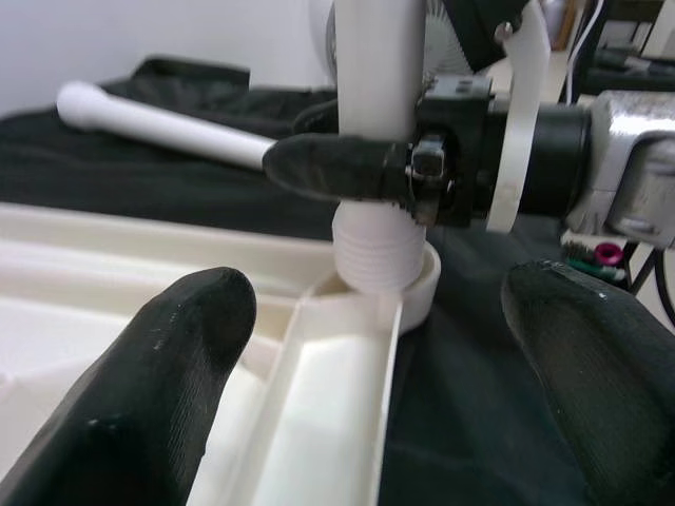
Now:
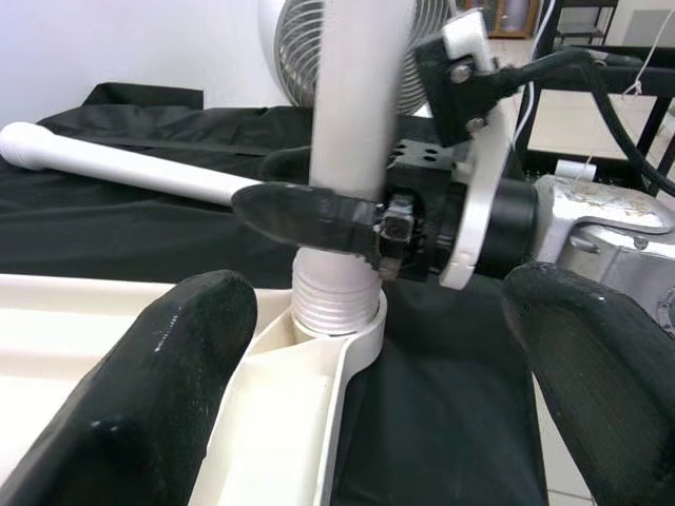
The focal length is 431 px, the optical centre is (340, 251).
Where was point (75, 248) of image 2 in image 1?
[126, 201]
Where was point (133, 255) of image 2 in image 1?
[182, 211]
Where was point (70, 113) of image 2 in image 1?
[118, 82]
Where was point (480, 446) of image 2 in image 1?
[533, 407]
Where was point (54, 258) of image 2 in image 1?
[106, 209]
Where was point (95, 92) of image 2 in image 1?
[144, 64]
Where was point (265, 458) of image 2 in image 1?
[317, 397]
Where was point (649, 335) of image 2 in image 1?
on the gripper
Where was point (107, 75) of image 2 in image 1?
[155, 50]
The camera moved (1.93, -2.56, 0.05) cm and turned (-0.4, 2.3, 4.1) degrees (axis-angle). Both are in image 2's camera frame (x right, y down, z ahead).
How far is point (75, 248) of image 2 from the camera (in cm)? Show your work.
Same point in image 1: (126, 201)
Lens distortion: small
Without the rotation = (126, 201) rotated by (0.4, -2.3, -4.1) degrees = (101, 213)
Parallax in y = 213 − 248 = -35 px
Pixels from centre = 213 − 251 = -38 px
Depth = (focal length × move down − pixels from centre × move ahead) / parallax = (431 × (-2.56) − (-38) × 0.05) / (-35) = (-1103.36 − (-1.9)) / (-35) = -1101.46 / (-35) = 31.5 cm
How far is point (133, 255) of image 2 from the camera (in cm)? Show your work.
Same point in image 1: (182, 211)
Lens distortion: small
Without the rotation = (182, 211) rotated by (0.4, -2.3, -4.1) degrees = (159, 220)
Parallax in y = 220 − 255 = -35 px
Pixels from centre = 220 − 251 = -31 px
Depth = (focal length × move down − pixels from centre × move ahead) / parallax = (431 × (-2.56) − (-31) × 0.05) / (-35) = (-1103.36 − (-1.55)) / (-35) = -1101.81 / (-35) = 31.5 cm
